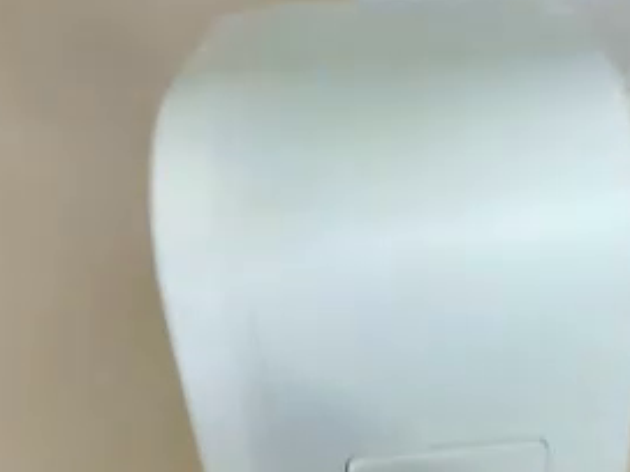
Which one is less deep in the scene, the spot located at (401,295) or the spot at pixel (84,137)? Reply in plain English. Measured from the camera, the closer of the spot located at (401,295) and the spot at pixel (84,137) is the spot located at (401,295).
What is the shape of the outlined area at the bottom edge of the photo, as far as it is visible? Rectangular with rounded corners
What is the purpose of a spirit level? A spirit level is used to check whether a surface is perfectly horizontal or vertical.
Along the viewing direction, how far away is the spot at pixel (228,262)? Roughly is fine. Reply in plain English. The range from the camera to the spot at pixel (228,262) is 0.08 m.
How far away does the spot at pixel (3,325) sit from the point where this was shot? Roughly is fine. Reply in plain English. In camera coordinates, the spot at pixel (3,325) has a depth of 0.36 m.
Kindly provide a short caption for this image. Close-up of a smooth white object on tan
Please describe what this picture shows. A blurry close-up shows a smooth, pale white object with rounded edges and an outlined panel at the bottom, set against a plain tan background.
